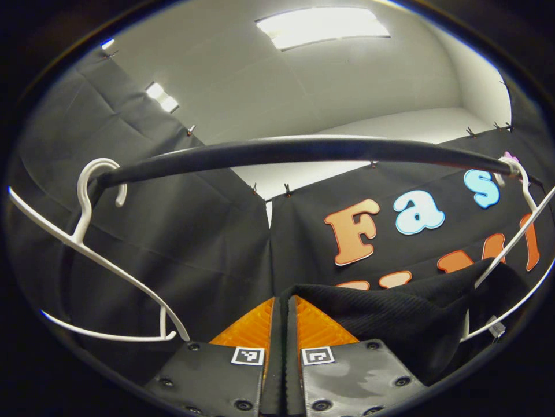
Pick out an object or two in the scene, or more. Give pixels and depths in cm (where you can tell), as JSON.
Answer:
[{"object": "black clothes rail", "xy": [291, 149], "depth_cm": 10.1}, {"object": "white plastic hanger", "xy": [522, 231]}, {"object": "black ribbed garment", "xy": [412, 313]}]

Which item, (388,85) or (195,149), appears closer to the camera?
(195,149)

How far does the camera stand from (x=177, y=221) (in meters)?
0.564

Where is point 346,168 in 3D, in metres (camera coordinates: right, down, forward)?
(0.398, -0.261, 0.995)

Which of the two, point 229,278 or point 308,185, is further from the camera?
point 308,185

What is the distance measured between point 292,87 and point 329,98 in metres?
0.410

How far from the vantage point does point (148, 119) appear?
545mm

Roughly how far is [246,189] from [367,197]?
0.647m

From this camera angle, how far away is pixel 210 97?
1.468 metres

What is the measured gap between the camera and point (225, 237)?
2.406 feet

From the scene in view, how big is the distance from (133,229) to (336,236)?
796mm

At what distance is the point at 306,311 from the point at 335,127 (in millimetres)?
2184

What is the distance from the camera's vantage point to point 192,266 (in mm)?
541

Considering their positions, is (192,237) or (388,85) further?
(388,85)

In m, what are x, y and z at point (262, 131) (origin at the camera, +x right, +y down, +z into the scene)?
(-0.181, -1.004, 1.952)

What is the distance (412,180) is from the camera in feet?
2.214

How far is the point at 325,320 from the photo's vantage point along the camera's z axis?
0.310ft

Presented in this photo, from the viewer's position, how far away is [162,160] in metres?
0.109
